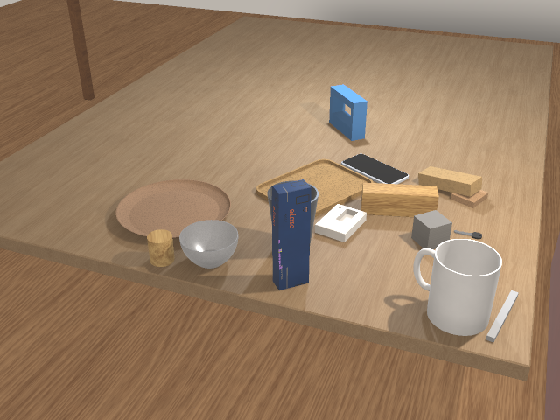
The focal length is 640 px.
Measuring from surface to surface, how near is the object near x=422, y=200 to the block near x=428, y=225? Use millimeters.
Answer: 47mm
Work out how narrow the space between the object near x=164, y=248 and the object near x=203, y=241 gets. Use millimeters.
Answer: 13mm
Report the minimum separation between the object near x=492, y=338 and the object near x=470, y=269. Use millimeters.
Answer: 7mm
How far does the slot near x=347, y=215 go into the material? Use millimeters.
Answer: 12mm
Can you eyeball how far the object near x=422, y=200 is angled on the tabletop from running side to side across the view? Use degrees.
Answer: 6°
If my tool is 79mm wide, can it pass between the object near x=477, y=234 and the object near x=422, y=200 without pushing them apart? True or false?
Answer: False
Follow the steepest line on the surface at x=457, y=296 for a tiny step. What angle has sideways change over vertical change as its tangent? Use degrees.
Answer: 0°
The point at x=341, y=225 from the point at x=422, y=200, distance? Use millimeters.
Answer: 163mm
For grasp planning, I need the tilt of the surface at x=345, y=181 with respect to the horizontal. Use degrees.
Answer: 0°
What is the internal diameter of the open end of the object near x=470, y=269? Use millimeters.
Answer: 89mm
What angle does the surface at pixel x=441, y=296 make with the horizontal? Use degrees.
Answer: 90°
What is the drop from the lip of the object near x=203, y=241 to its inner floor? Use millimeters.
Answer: 47mm
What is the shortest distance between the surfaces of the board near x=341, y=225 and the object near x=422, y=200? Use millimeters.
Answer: 13mm
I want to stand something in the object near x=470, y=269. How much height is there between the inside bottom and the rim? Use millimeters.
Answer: 105mm
